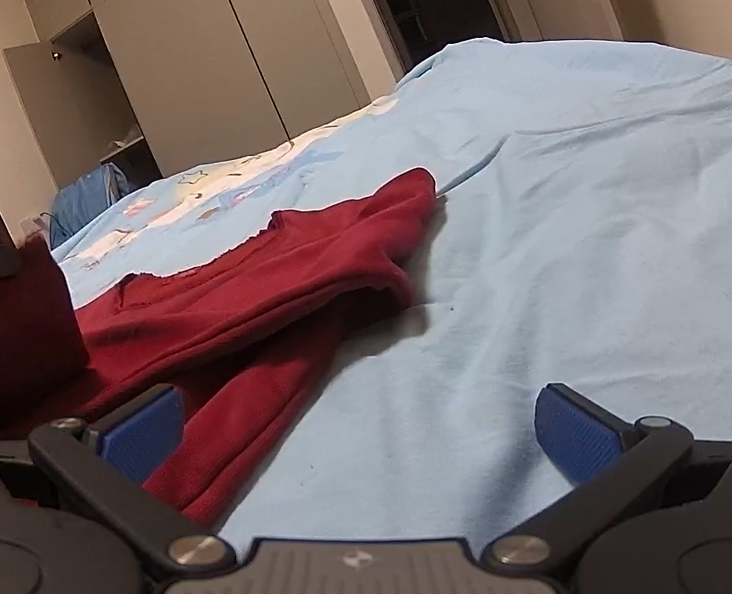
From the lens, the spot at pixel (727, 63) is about 338 mm away.
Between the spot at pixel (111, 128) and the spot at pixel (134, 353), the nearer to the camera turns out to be the spot at pixel (134, 353).
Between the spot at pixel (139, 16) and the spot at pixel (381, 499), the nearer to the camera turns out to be the spot at pixel (381, 499).
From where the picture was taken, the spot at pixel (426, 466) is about 152 mm away.
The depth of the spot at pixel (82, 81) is 3098 mm.
